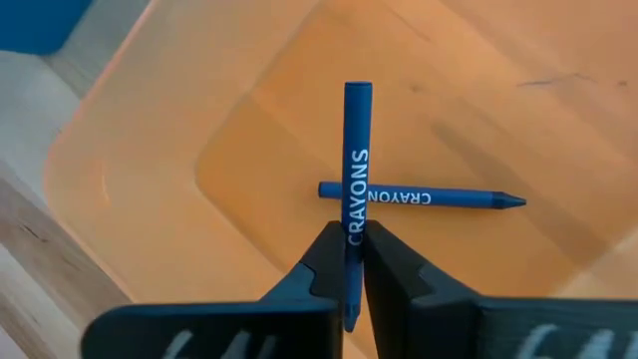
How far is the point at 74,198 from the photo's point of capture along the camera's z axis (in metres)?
0.190

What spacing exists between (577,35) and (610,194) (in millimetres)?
67

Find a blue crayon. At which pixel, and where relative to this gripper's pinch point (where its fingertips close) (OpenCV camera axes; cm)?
(355, 159), offset (-0.2, -2.4, -1.6)

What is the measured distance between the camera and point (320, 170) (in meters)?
0.157

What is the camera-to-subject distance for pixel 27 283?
203 mm

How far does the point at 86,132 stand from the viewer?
185 millimetres

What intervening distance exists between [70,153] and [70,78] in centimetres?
4.3

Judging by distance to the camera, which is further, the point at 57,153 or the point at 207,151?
the point at 57,153

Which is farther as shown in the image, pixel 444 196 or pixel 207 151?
pixel 207 151

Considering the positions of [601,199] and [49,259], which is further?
[49,259]

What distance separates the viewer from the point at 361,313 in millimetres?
158

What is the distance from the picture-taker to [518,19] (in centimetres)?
13.5

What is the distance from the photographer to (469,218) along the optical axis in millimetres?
145

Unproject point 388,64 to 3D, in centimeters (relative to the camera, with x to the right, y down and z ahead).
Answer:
(2.9, -5.3, 14.7)

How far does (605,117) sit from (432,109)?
0.068m

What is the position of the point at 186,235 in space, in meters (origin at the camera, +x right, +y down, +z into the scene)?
(-0.076, 0.031, 0.176)

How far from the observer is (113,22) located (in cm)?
17.6

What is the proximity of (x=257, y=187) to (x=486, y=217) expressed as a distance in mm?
109
